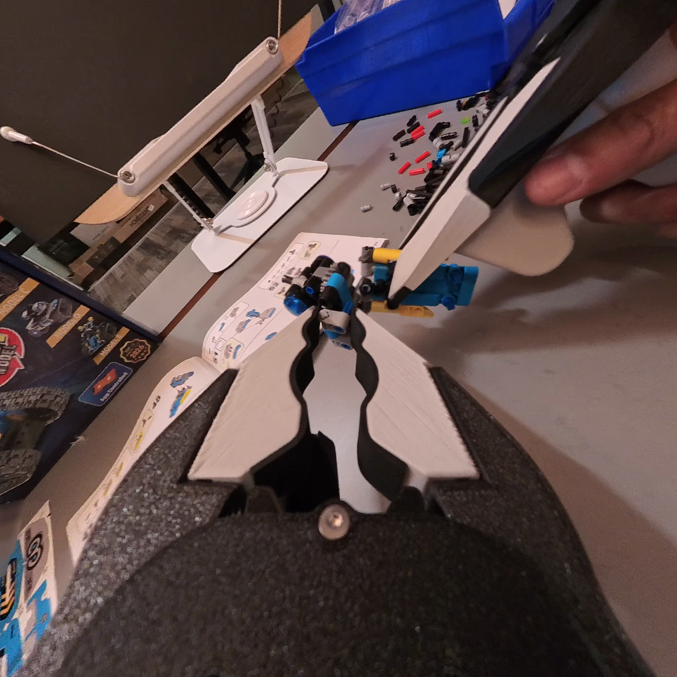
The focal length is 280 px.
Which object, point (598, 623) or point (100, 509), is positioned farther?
point (100, 509)

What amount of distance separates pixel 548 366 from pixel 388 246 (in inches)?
6.35

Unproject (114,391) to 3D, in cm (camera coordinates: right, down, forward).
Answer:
(-26.5, 6.3, 33.6)

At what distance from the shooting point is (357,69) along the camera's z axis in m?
0.371

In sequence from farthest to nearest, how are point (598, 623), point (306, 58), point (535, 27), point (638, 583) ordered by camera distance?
point (306, 58), point (535, 27), point (638, 583), point (598, 623)

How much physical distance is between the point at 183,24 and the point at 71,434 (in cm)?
43.1

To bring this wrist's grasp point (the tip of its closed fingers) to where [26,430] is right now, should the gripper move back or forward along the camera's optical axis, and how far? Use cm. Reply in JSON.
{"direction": "forward", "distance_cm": 13.4}

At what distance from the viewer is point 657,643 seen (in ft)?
0.312

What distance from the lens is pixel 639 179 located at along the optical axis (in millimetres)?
116

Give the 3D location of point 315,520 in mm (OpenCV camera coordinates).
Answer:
(-4, 33, 52)

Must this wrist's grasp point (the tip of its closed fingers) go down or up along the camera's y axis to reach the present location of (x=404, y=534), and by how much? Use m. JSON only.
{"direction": "down", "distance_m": 0.049}

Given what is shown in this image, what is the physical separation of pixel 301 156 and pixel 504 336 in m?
0.456

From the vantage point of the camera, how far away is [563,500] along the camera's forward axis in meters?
0.123

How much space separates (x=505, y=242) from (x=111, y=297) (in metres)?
3.333

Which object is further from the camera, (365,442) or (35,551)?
(35,551)

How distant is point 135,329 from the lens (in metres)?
0.329

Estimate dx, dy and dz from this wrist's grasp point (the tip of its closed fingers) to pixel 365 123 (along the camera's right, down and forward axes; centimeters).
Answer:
(4.0, -30.8, 27.3)

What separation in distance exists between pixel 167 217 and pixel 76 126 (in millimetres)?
3616

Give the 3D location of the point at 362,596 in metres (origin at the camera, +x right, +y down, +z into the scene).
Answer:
(0.004, 0.039, 0.043)

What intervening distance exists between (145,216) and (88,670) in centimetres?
413.7

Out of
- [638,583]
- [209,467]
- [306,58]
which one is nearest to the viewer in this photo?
[209,467]

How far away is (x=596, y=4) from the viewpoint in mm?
82

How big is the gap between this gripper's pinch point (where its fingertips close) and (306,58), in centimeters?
44.7

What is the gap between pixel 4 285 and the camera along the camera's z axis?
239 millimetres

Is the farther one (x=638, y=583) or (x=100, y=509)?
(x=100, y=509)

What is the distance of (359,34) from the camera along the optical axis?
0.333m

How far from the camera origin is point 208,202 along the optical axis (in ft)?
8.914
